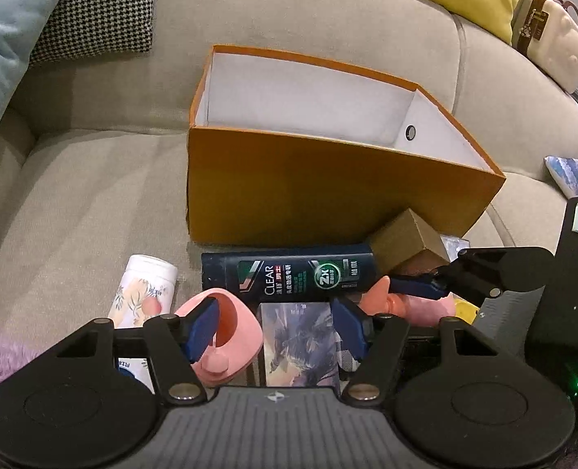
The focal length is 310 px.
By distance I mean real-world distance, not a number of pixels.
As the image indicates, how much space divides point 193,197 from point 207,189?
0.015m

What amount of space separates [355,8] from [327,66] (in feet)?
0.362

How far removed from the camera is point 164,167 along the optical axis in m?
0.322

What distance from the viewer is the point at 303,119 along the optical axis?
430mm

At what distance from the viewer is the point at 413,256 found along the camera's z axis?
8.99 inches

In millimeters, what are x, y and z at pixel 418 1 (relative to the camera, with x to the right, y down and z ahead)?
(222, -385, 365)

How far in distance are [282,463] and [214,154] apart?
18.8cm

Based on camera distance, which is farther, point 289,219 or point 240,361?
point 289,219

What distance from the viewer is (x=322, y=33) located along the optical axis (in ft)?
1.180

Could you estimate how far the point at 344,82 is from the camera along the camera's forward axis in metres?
0.397

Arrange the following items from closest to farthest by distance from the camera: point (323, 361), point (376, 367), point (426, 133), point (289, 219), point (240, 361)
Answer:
point (376, 367), point (240, 361), point (323, 361), point (289, 219), point (426, 133)

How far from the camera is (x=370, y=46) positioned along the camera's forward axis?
15.00 inches

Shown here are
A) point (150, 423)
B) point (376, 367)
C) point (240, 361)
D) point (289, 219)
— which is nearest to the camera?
point (150, 423)

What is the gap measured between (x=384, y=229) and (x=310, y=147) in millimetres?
110

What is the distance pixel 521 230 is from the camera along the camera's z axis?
405mm

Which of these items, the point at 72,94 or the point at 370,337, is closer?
the point at 370,337

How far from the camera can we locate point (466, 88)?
1.455 ft

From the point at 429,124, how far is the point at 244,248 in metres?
0.302

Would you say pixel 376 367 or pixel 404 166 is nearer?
pixel 376 367

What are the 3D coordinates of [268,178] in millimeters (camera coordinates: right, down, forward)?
(-14, -41, 219)

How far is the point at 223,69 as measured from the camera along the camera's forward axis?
36.1 cm

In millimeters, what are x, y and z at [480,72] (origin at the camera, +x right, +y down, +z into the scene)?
(367, -301, 433)
